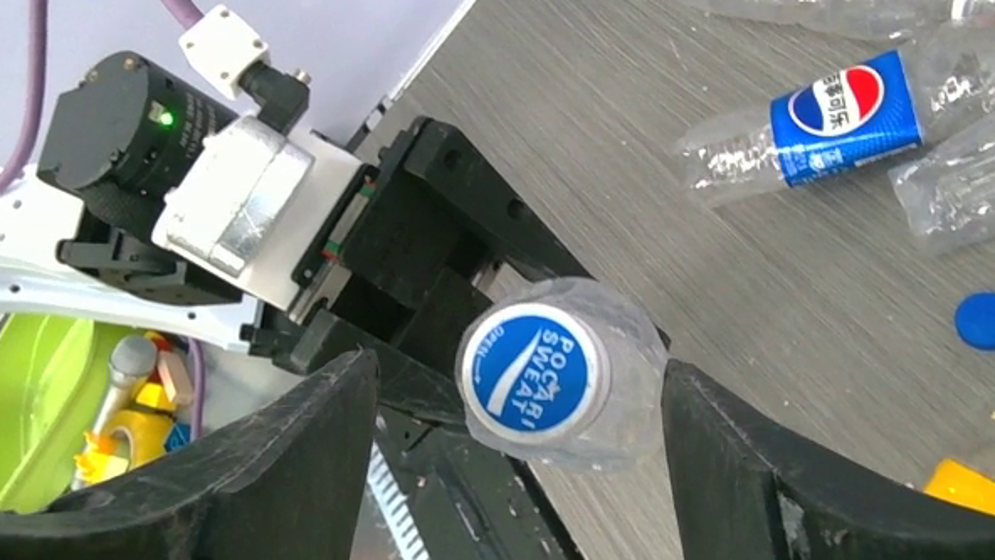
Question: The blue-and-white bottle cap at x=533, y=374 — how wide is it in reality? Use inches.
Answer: Just about 1.2 in.

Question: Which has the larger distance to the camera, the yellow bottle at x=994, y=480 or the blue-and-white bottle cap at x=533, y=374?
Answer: I'd go with the yellow bottle.

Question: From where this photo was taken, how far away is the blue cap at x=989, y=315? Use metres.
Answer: 0.383 m or so.

